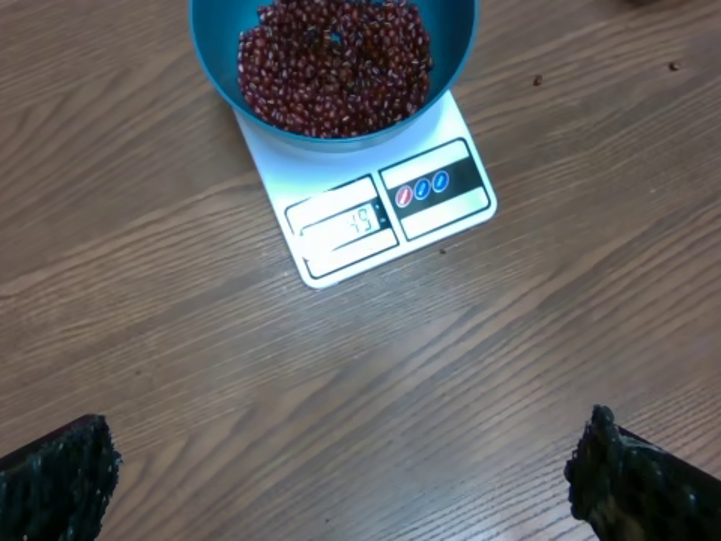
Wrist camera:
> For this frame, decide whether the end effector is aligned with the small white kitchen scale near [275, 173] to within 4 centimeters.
Nope.
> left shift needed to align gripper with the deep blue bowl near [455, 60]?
Nope.
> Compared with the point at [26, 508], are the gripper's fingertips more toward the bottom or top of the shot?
Top.
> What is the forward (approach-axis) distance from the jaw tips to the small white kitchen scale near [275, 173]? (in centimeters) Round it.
28 centimeters forward.
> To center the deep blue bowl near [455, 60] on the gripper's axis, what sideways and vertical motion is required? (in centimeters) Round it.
6 centimeters right; 6 centimeters up.
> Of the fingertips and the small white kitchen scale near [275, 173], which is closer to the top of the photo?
The small white kitchen scale near [275, 173].
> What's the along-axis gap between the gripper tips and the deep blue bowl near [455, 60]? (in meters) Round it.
0.25 meters.
